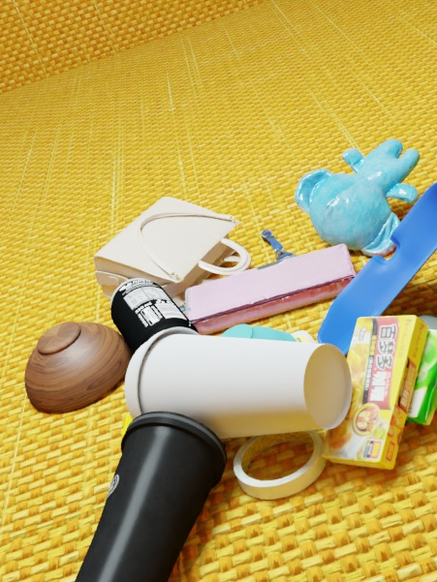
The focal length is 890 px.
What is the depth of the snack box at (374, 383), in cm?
87.5
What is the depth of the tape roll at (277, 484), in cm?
89.9
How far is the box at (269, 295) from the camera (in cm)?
118.0
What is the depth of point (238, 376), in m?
0.842
